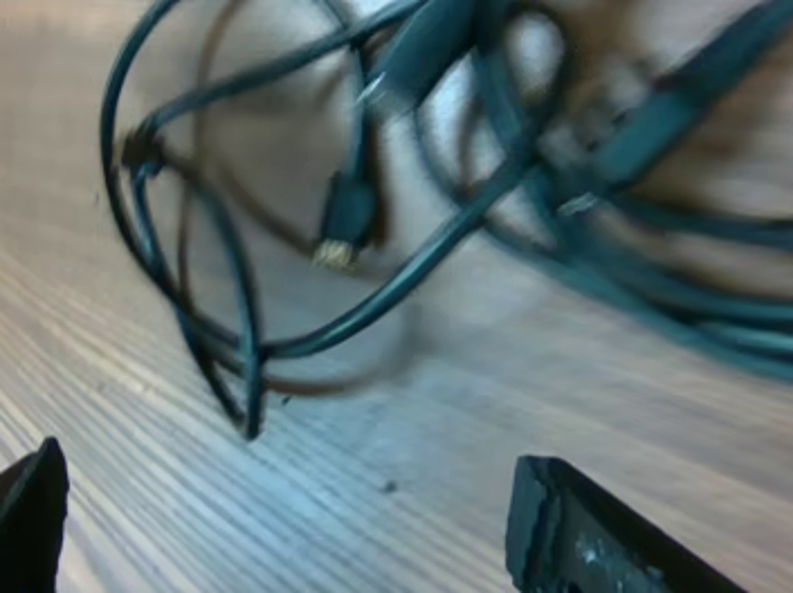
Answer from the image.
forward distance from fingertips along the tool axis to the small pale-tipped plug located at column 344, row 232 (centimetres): 13
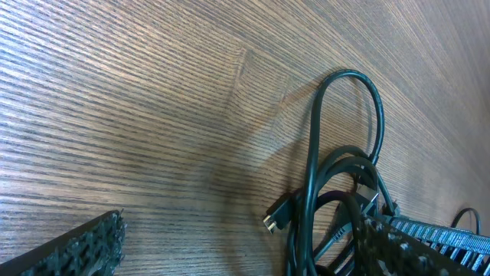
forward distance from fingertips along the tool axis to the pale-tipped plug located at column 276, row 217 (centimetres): 5
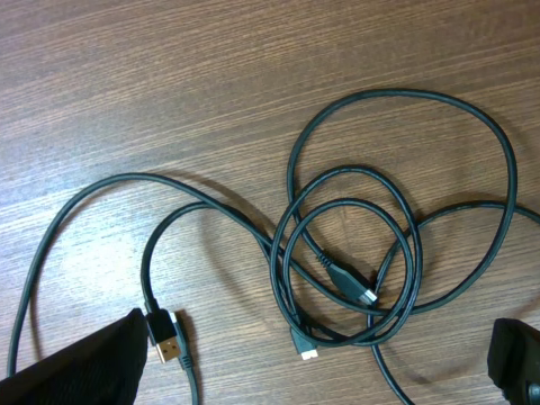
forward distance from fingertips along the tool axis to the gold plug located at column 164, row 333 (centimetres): 13
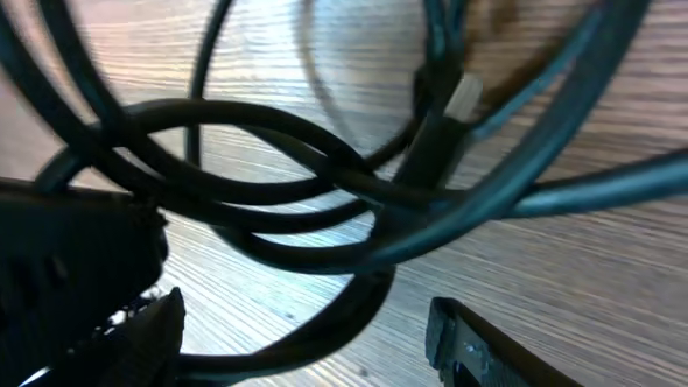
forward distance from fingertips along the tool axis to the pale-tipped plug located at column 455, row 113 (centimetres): 3
